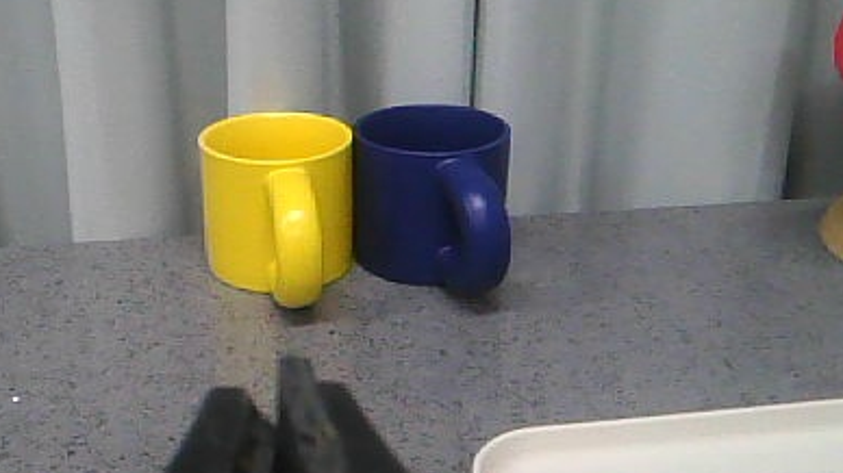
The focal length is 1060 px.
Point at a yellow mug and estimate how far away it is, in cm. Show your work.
Position in the image: (277, 165)
Endpoints: (205, 210), (350, 210)
Size in the image = 350 - 205 = 145 px
Physical size: about 8.3 cm
Depth = focal length * physical size / size in the image = 1060 * 8.3 / 145 = 60.7 cm
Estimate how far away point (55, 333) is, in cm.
56.9
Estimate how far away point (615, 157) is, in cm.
68.9
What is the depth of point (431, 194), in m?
0.572
